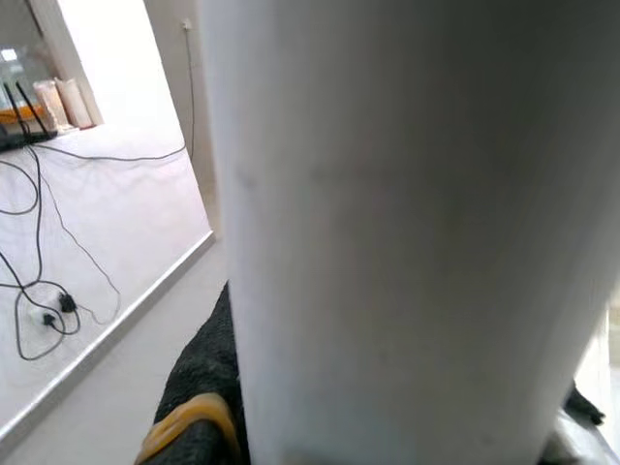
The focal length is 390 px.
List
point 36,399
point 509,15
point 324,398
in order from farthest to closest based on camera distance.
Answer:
point 36,399 → point 324,398 → point 509,15

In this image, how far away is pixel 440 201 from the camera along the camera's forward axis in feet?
0.15

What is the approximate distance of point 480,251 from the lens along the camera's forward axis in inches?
1.92

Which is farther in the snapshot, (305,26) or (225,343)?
(225,343)

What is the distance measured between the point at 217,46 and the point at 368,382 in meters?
0.05

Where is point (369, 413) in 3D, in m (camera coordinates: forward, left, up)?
(0.061, -0.009, -0.029)

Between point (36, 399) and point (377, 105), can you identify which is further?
point (36, 399)

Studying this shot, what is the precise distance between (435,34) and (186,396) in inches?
2.56

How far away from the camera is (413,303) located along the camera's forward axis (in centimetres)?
5.3

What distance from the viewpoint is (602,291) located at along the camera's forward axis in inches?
2.13

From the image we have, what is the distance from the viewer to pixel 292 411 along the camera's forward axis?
2.47 inches

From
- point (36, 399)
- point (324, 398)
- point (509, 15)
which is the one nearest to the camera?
point (509, 15)

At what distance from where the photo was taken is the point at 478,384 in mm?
57

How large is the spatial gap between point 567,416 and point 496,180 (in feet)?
0.14

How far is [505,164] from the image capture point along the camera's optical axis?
4.5 centimetres

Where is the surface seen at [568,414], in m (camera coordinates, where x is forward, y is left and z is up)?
(0.062, -0.041, -0.029)

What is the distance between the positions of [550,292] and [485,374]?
0.01m

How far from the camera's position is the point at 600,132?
0.04m

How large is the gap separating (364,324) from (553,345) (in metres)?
0.03

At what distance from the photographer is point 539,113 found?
4.3 cm

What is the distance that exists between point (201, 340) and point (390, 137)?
2.08 inches

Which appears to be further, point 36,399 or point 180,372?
point 36,399

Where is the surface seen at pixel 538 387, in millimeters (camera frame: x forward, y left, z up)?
(57, -34, -23)
